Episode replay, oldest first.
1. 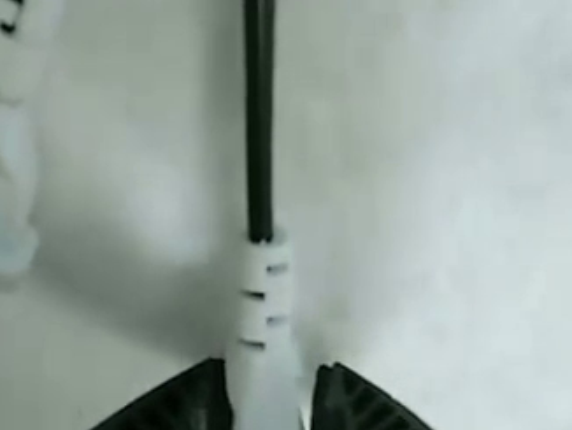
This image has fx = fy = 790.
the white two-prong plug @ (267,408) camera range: 11.5 centimetres
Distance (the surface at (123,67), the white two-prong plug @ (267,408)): 5.2 centimetres
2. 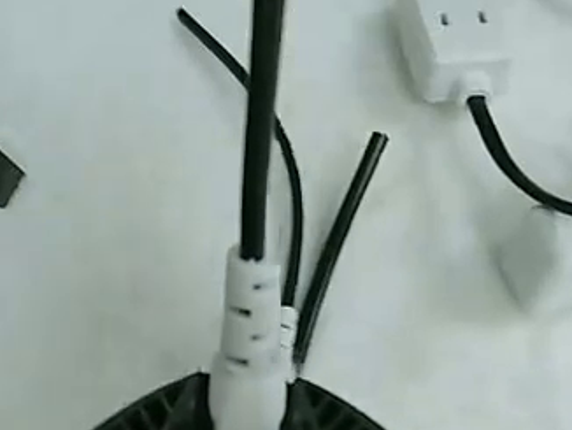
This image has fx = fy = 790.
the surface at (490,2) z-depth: 25.8 centimetres
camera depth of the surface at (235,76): 27.1 centimetres
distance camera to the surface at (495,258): 23.7 centimetres
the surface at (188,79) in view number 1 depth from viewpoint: 9.8 centimetres
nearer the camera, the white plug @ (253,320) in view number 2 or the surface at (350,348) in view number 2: The white plug @ (253,320) in view number 2
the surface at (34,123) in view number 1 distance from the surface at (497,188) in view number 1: 6.0 centimetres
